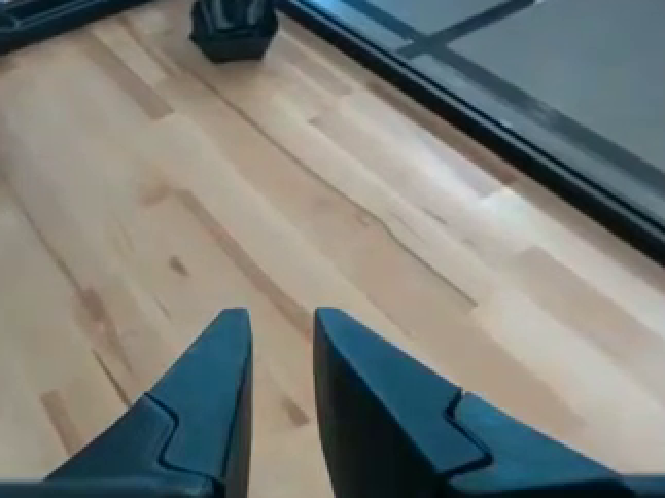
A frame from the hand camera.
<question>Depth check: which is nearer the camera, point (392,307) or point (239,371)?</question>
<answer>Point (239,371).</answer>
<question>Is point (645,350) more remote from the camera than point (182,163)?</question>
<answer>No.</answer>
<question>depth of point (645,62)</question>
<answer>88.4 in.</answer>
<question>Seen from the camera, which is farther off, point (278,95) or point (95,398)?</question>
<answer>Point (278,95).</answer>
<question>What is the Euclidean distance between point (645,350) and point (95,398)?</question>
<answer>13.7 in.</answer>
